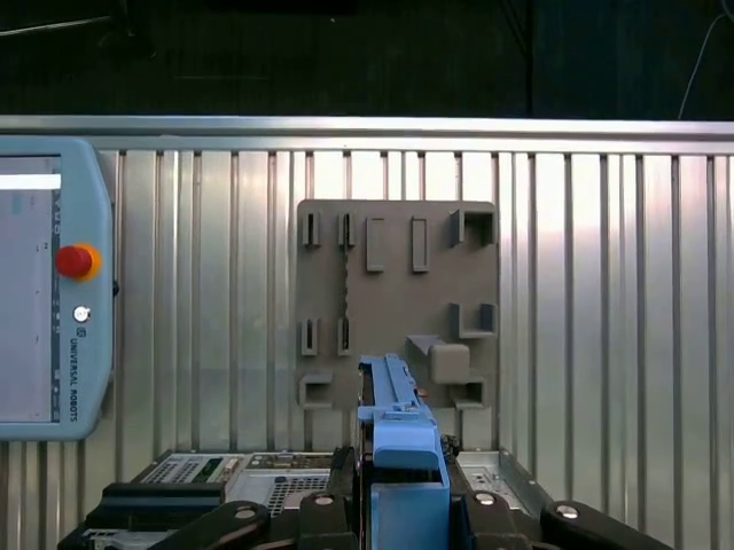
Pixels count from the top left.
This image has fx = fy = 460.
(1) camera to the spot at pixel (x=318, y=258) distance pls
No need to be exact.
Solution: About 47 centimeters
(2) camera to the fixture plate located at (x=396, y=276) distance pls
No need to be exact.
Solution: About 47 centimeters
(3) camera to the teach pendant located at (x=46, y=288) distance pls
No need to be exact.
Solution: About 43 centimeters
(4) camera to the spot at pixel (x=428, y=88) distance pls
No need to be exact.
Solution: About 131 centimeters
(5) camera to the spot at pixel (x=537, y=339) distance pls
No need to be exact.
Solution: About 48 centimeters
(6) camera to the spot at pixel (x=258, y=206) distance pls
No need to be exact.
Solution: About 48 centimeters
